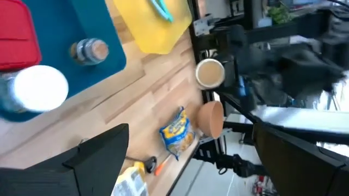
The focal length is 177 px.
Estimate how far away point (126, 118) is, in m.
0.401
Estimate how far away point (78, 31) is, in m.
0.303
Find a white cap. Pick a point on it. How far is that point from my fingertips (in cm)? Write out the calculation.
Where the fingertips would meet: pixel (192, 130), depth ~ 11.0 cm
White cap: pixel (40, 89), depth ~ 16.7 cm
Ahead = object depth - fingertip depth = 16.7 - 11.0 = 5.7 cm
Right of the fingertips ~ -14.0 cm
Down from the fingertips ~ -2.9 cm
Distance = sqrt(ahead**2 + right**2 + down**2) = sqrt(5.7**2 + (-14.0)**2 + (-2.9)**2) = 15.4 cm
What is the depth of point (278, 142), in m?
0.084
